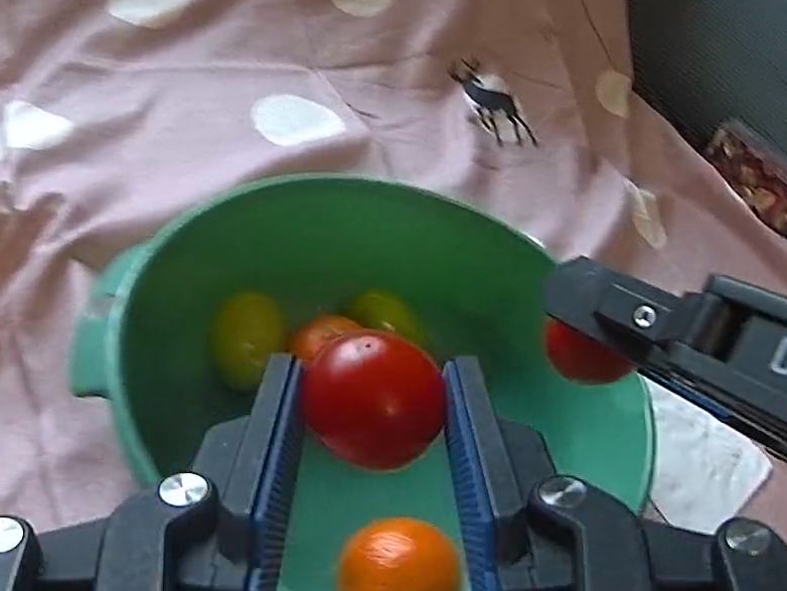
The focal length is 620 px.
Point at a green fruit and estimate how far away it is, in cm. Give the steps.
Location: (248, 326)
Edges: (219, 372), (273, 301)
Size in the image = √((273 - 219)² + (372 - 301)²) = 89 px
Real size ≈ 4.0 cm
Depth = focal length · real size / size in the image = 620 · 4.0 / 89 = 27.9 cm
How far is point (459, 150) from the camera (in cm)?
47.8
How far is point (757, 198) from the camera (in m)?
0.541
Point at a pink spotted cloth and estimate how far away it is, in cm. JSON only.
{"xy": [7, 31], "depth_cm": 39.3}
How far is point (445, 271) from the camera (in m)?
0.303
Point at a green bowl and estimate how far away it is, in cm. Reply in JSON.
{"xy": [309, 240], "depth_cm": 28.5}
